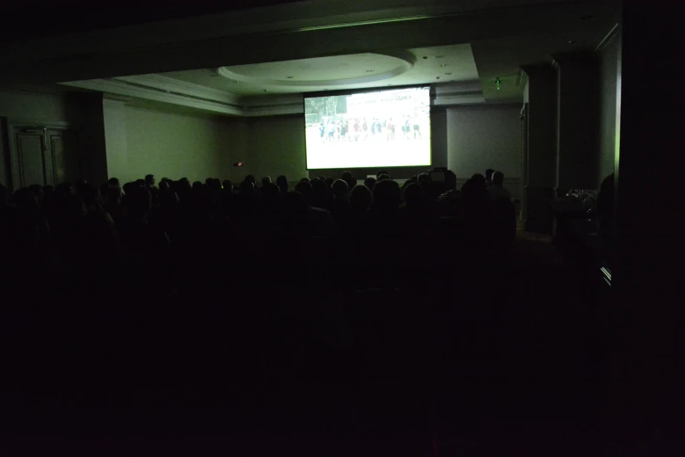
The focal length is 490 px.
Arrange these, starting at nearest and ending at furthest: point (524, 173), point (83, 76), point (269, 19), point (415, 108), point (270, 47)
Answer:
point (269, 19), point (270, 47), point (83, 76), point (524, 173), point (415, 108)

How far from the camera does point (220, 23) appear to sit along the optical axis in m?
5.27

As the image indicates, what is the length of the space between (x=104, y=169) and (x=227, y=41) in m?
5.61

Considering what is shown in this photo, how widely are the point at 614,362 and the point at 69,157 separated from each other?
11266 millimetres

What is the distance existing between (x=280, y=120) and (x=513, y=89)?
7.31m

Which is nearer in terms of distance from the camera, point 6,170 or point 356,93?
point 6,170

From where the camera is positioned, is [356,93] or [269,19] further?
[356,93]

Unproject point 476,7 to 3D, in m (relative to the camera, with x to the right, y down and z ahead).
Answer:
(1.43, -2.36, 5.18)

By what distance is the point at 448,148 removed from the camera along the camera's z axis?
1359 centimetres

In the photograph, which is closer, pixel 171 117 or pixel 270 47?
pixel 270 47

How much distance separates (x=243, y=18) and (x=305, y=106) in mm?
7864

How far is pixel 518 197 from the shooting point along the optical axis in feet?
42.8

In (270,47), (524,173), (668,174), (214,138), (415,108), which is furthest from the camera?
(214,138)

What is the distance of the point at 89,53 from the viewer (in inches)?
260

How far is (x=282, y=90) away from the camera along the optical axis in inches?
512

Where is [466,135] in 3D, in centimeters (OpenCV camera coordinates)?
(342, -256, 1339)

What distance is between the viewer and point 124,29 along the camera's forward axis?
17.4 ft

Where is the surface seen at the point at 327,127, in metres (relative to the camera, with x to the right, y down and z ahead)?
(-0.40, -2.68, 12.93)

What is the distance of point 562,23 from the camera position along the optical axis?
558 centimetres

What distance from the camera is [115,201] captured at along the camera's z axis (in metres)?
5.10

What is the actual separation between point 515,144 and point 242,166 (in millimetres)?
8306

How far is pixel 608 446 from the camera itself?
1553 mm

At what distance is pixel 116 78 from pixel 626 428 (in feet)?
34.3
